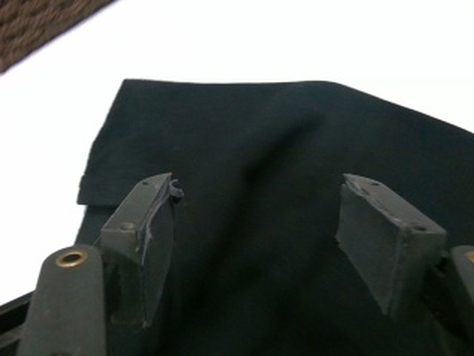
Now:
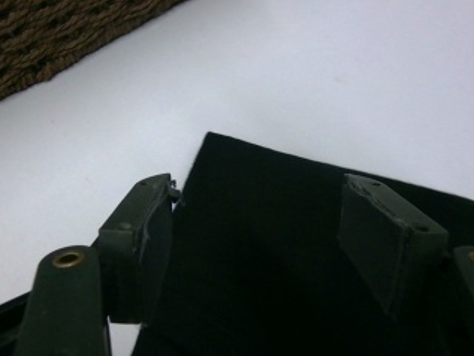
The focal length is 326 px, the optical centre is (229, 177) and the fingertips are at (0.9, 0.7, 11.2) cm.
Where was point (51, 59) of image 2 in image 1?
[3, 53]
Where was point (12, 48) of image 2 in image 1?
out of view
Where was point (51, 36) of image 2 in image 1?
[0, 34]
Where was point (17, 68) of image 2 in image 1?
out of view
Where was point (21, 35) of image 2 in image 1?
out of view
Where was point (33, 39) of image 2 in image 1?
out of view
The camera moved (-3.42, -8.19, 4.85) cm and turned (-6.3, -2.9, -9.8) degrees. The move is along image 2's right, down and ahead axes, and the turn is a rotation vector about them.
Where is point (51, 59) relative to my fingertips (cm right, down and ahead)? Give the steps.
Match in image 1: (3, 53)
Lens distortion: small
Without the rotation = (3, 53) rotated by (6.3, 2.9, 9.8) degrees = (43, -22)
Shift in y = -22 - 59 = -81 px
Pixels from centre = -22 - 177 = -199 px
Depth = (focal length * move down - pixels from centre * move ahead) / shift = (326 * (-8.19) - (-199) * 4.85) / (-81) = (-2669.94 - (-965.15)) / (-81) = -1704.79 / (-81) = 21.0 cm
Right of the camera ~ -11.6 cm
Down from the camera ~ -7.7 cm
Offset = (right, down, depth) - fingertips = (-11.6, -7.7, 21.0) - (0.9, 0.7, 11.2) = (-12.5, -8.4, 9.8) cm
Between the fingers? no
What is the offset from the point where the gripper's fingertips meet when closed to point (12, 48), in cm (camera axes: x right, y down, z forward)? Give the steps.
Match in image 1: out of view, so can't triangulate
Depth by eye ~ 19.2 cm
Right of the camera ~ -12.9 cm
Down from the camera ~ -7.7 cm
Offset = (right, down, depth) - fingertips = (-12.9, -7.7, 19.2) - (0.9, 0.7, 11.2) = (-13.8, -8.4, 8.0) cm
Between the fingers? no
